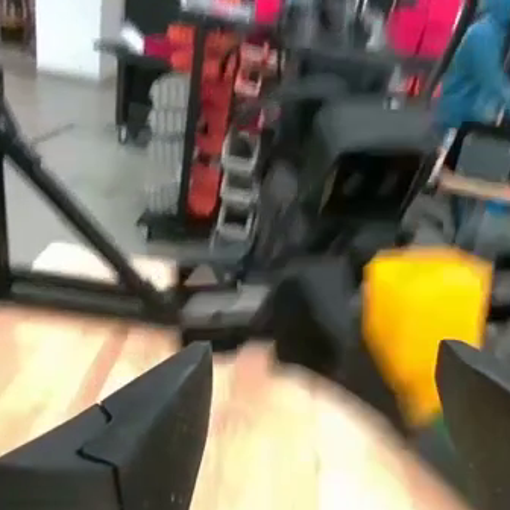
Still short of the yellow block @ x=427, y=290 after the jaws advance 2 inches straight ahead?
Yes
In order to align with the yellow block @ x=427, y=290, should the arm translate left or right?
From what I can see, right.
